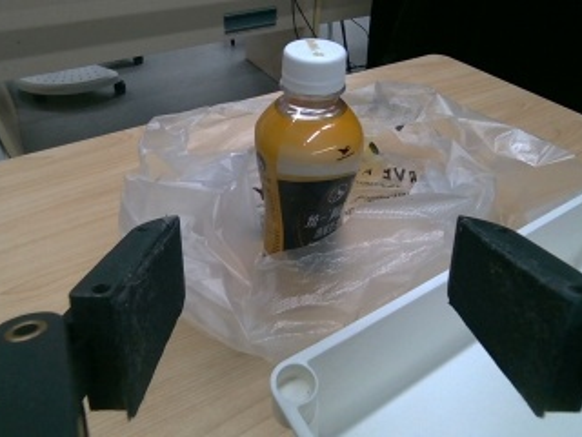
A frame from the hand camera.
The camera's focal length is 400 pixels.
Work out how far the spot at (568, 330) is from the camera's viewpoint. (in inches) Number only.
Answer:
2.6
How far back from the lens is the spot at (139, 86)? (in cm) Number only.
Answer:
182.2
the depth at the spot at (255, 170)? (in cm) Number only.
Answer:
31.5
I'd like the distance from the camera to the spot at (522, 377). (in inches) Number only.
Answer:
3.1
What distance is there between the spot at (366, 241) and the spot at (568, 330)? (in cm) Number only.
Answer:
12.7
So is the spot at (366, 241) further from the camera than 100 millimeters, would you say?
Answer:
yes
